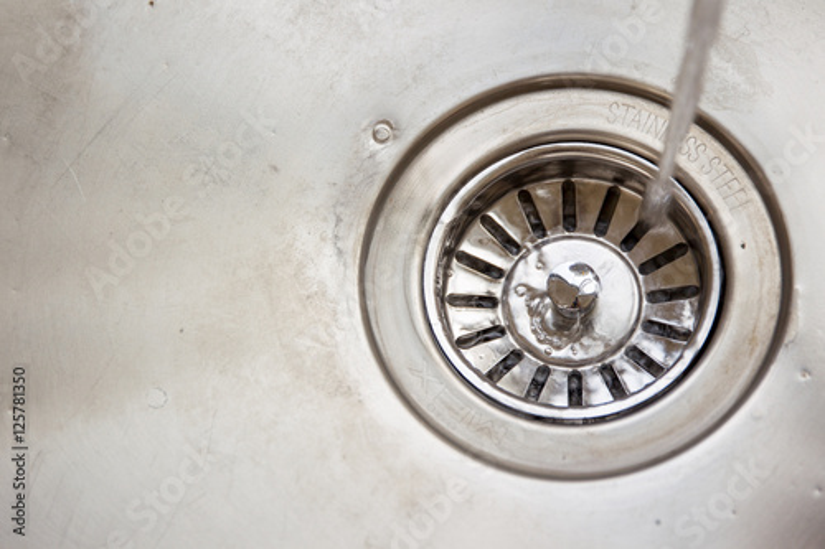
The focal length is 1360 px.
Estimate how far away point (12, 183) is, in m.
0.380
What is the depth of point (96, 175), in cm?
37.7
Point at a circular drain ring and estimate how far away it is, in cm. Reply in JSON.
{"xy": [551, 126], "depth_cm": 37.0}
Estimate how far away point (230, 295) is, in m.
0.369
